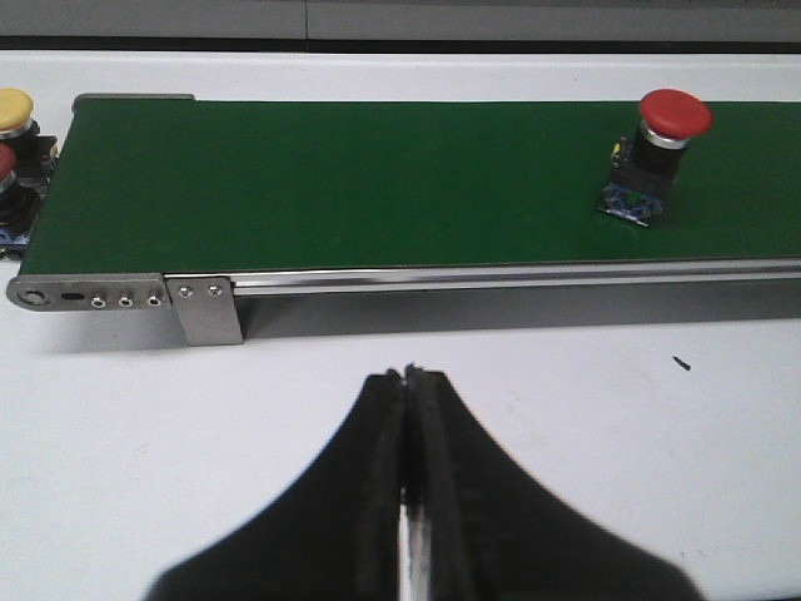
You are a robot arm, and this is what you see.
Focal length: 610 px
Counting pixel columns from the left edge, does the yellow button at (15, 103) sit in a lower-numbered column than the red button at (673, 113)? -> Yes
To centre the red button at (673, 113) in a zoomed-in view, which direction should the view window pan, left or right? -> Right
